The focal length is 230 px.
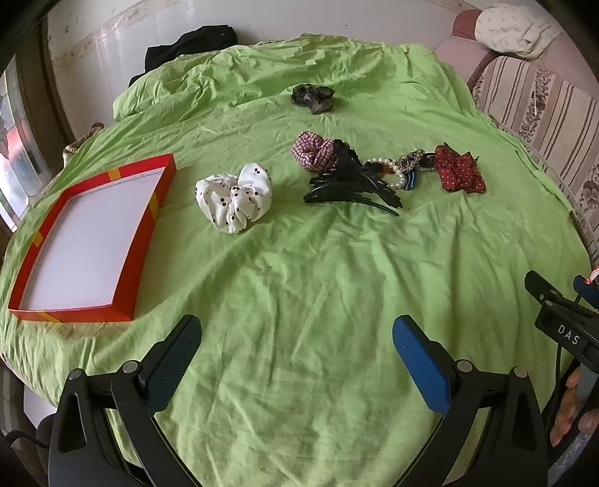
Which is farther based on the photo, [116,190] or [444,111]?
[444,111]

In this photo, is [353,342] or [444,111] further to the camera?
[444,111]

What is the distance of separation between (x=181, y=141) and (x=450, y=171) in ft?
1.560

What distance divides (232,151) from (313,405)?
350mm

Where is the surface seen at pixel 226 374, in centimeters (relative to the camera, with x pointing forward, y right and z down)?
(13.6, -4.9, 8.5)

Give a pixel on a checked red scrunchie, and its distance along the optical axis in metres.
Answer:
(313, 154), 0.254 metres

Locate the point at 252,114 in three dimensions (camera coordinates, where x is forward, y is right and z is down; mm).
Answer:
(429, -98, -293)

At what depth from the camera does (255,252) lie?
202 mm

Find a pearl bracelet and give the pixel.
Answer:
(391,171)

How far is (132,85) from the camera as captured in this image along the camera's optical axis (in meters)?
0.446

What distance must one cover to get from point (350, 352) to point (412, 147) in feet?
1.193

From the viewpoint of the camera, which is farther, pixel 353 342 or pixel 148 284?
pixel 148 284

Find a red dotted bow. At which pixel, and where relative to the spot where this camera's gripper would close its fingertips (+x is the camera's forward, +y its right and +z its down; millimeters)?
(459, 174), offset (115, 221, -138)

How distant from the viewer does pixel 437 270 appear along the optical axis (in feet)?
0.581

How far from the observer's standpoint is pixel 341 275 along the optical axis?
18.3cm

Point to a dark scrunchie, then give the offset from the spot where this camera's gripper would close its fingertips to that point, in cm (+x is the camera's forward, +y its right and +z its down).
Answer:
[313, 97], offset (28.0, 3.3, -35.8)

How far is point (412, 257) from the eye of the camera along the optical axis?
7.49 inches

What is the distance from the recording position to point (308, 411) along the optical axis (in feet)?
0.396

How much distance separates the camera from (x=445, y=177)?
25.5cm

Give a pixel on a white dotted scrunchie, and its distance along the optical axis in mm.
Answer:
[234, 197], 203 mm

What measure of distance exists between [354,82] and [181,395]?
2.202 ft

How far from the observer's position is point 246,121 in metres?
0.409

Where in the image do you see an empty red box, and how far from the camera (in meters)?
[148, 221], 0.214 meters
